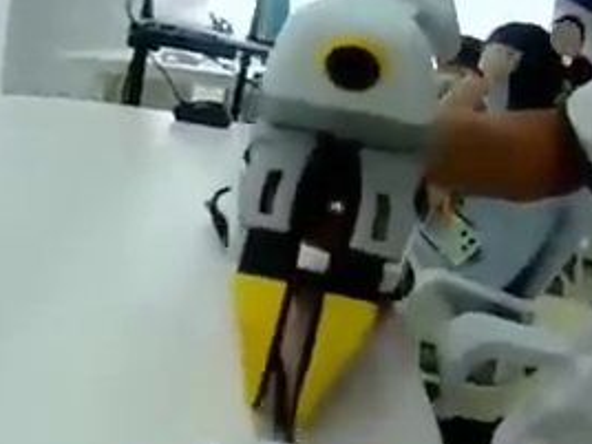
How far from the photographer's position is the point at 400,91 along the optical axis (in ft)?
0.62

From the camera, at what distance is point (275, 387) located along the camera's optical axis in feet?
0.56

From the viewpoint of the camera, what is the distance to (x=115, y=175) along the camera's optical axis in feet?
1.34

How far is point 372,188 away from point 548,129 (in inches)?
11.40

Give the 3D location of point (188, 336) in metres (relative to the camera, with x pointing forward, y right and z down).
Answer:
(0.213, -0.051, 0.055)

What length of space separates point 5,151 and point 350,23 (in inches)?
15.73

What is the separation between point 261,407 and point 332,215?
96 mm

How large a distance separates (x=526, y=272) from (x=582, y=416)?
689mm

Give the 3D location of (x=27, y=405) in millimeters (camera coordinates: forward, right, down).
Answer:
(144, -100, 68)

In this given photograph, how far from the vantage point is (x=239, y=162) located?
541mm

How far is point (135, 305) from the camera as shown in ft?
0.74

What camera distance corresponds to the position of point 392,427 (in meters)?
0.18

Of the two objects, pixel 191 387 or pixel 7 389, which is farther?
pixel 191 387

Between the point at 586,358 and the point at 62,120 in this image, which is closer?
the point at 586,358

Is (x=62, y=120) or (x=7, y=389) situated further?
(x=62, y=120)

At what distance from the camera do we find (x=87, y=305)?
21.4cm

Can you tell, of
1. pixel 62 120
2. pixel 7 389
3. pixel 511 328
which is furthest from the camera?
pixel 62 120

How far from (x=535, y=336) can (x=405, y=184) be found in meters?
0.39

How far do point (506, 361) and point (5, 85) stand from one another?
5491 millimetres

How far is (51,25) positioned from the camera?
4.22 meters

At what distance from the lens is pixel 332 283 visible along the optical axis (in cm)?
17.8

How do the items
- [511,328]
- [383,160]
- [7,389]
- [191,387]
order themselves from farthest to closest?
[511,328]
[383,160]
[191,387]
[7,389]

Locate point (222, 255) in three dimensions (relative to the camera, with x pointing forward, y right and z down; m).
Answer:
(0.302, -0.048, 0.021)
